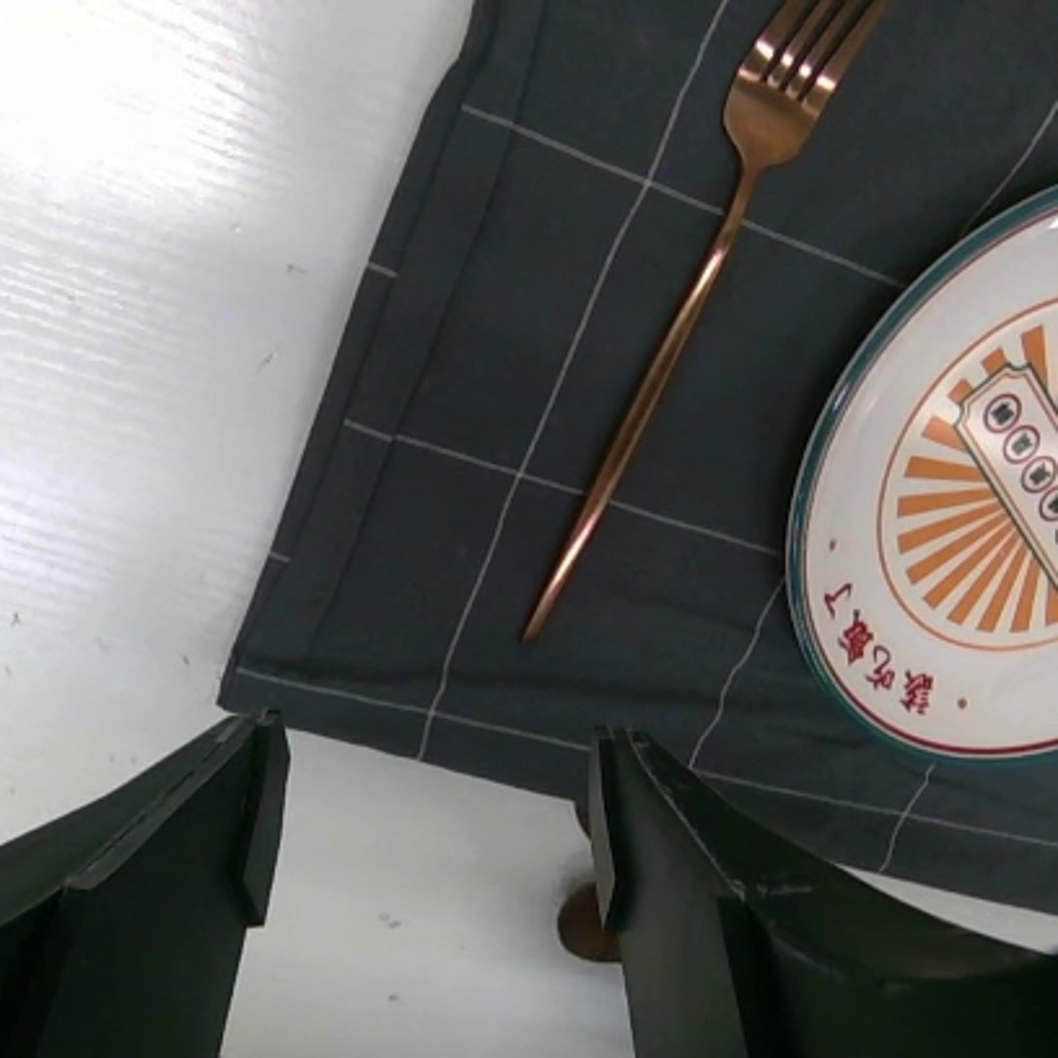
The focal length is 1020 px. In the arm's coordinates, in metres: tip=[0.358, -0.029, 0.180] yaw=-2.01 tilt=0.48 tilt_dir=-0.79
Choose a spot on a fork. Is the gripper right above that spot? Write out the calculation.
Fork: at (792, 71)
Going straight down, the gripper lands at: (356, 456)
Gap right in the picture ~ 0.117 m
Gap up in the picture ~ 0.100 m
Picture right, in the arm's axes = (cos(yaw), sin(yaw)) = (cos(-2.01), sin(-2.01)) = (-0.425, -0.905)
Picture up, in the arm's axes = (-sin(yaw), cos(yaw)) = (0.905, -0.425)
Move = gap right * picture right + gap up * picture up = 0.117 * (-0.425, -0.905) + 0.100 * (0.905, -0.425) = (0.041, -0.148) m
New position = tip + move = (0.358, -0.029) + (0.041, -0.148) = (0.399, -0.177) m
Distance to move = sqrt(0.041**2 + (-0.148)**2) = 0.154 m
Lined up (within 0.02 m)? 0.154 >= 0.02, so no
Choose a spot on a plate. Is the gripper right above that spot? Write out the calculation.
Plate: at (1046, 530)
Going straight down, the gripper lands at: (356, 456)
Gap right in the picture ~ 0.231 m
Gap up in the picture ~ -0.034 m
Picture right, in the arm's axes = (cos(yaw), sin(yaw)) = (cos(-2.01), sin(-2.01)) = (-0.425, -0.905)
Picture up, in the arm's axes = (-sin(yaw), cos(yaw)) = (0.905, -0.425)
Move = gap right * picture right + gap up * picture up = 0.231 * (-0.425, -0.905) + (-0.034) * (0.905, -0.425) = (-0.129, -0.195) m
New position = tip + move = (0.358, -0.029) + (-0.129, -0.195) = (0.229, -0.224) m
Distance to move = sqrt((-0.129)**2 + (-0.195)**2) = 0.234 m
Lined up (within 0.02 m)? 0.234 >= 0.02, so no
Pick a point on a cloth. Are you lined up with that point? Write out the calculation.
Cloth: at (571, 167)
Going straight down, the gripper lands at: (356, 456)
Gap right in the picture ~ 0.059 m
Gap up in the picture ~ 0.076 m
Picture right, in the arm's axes = (cos(yaw), sin(yaw)) = (cos(-2.01), sin(-2.01)) = (-0.425, -0.905)
Picture up, in the arm's axes = (-sin(yaw), cos(yaw)) = (0.905, -0.425)
Move = gap right * picture right + gap up * picture up = 0.059 * (-0.425, -0.905) + 0.076 * (0.905, -0.425) = (0.044, -0.086) m
New position = tip + move = (0.358, -0.029) + (0.044, -0.086) = (0.402, -0.115) m
Distance to move = sqrt(0.044**2 + (-0.086)**2) = 0.097 m
Lined up (within 0.02 m)? 0.097 >= 0.02, so no
